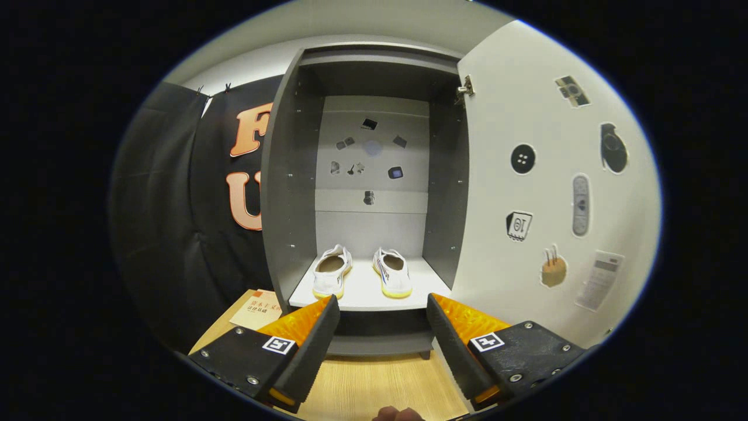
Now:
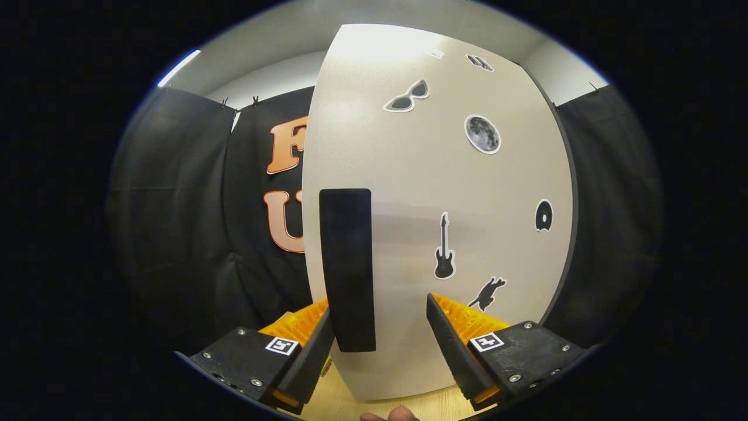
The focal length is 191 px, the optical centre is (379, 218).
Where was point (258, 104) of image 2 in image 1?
[228, 91]
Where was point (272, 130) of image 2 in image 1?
[238, 115]
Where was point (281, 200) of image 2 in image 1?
[241, 180]
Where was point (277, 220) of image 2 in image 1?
[237, 199]
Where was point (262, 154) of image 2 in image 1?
[227, 138]
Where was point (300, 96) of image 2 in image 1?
[267, 84]
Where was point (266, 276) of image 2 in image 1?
[228, 254]
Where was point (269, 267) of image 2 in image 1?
[230, 245]
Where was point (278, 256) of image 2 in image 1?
[239, 234]
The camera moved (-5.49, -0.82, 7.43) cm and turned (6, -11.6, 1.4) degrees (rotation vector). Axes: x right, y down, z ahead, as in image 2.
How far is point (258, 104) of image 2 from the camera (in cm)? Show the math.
Same point in image 1: (228, 91)
Lens distortion: too large to triangulate
Depth ≈ 76.4 cm
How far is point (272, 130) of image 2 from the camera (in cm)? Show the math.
Same point in image 1: (238, 115)
Lens distortion: too large to triangulate
Depth ≈ 73.2 cm
